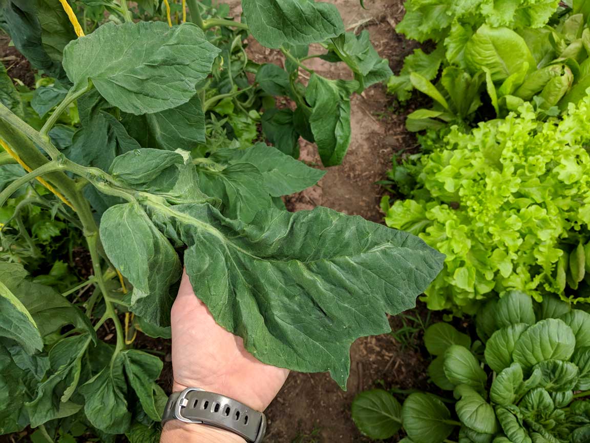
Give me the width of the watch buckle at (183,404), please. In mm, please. The watch buckle at (183,404): about 25 mm.
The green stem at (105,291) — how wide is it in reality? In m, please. Approximately 0.006 m.
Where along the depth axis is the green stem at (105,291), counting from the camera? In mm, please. It's roughly 543 mm from the lens.
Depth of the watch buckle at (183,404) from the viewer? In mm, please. It's 452 mm away.
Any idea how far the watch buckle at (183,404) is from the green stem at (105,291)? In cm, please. 14.7 cm
